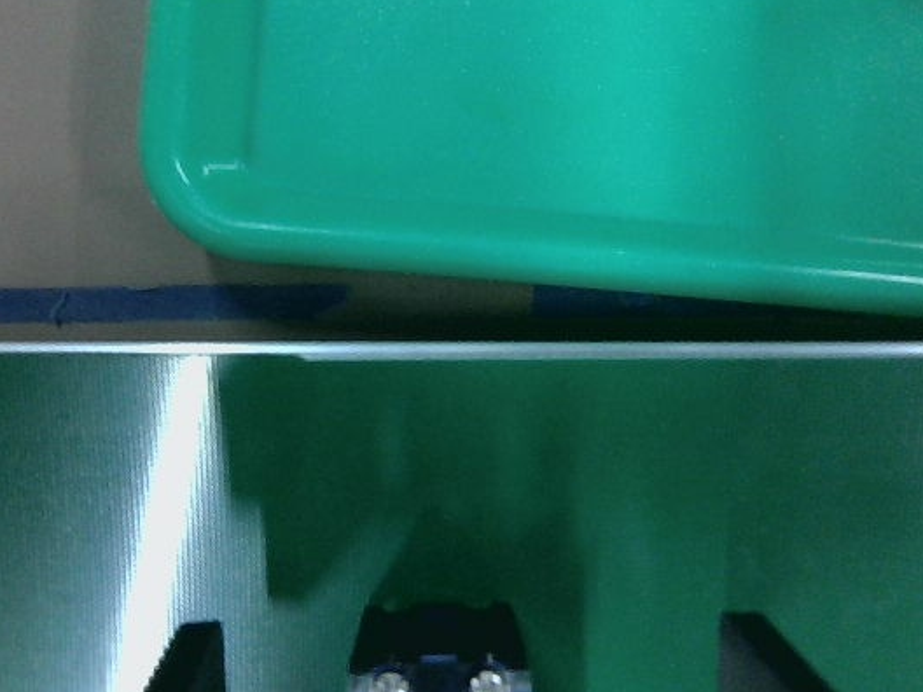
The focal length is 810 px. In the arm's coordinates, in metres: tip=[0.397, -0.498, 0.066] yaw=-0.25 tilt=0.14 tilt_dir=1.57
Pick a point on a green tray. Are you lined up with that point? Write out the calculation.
Green tray: at (684, 107)
Going straight down, the gripper lands at: (465, 635)
Error right in the picture: about 0.064 m
Error up in the picture: about 0.122 m
Picture right, in the arm's axes = (cos(yaw), sin(yaw)) = (cos(-0.25), sin(-0.25)) = (0.969, -0.247)
Picture up, in the arm's axes = (-sin(yaw), cos(yaw)) = (0.247, 0.969)
Move = error right * picture right + error up * picture up = 0.064 * (0.969, -0.247) + 0.122 * (0.247, 0.969) = (0.092, 0.102) m
Goal = tip + move = (0.397, -0.498) + (0.092, 0.102) = (0.489, -0.396) m
Distance to move = sqrt(0.092^2 + 0.102^2) = 0.137 m
Lined up (within 0.02 m)? 0.137 >= 0.02, so no
